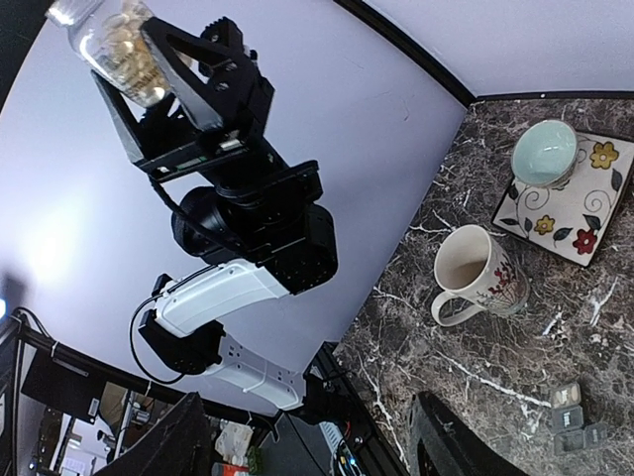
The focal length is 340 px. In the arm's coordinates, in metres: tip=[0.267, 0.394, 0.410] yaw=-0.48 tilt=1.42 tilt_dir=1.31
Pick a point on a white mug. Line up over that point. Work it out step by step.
White mug: at (468, 258)
Spot straight below the gripper: (595, 437)
Gap right in the picture ≈ -0.040 m
Gap up in the picture ≈ 0.274 m
Picture right, in the arm's axes = (cos(yaw), sin(yaw)) = (cos(-0.48), sin(-0.48)) = (0.887, -0.462)
Picture up, in the arm's axes = (-sin(yaw), cos(yaw)) = (0.462, 0.887)
Move = gap right × picture right + gap up × picture up = -0.040 × (0.887, -0.462) + 0.274 × (0.462, 0.887) = (0.091, 0.262) m
Target = tip + move = (0.267, 0.394) + (0.091, 0.262) = (0.358, 0.656) m
Length of the move = √(0.091² + 0.262²) = 0.277 m
Lined up to begin with (within 0.02 m)? 0.277 ≥ 0.02, so no
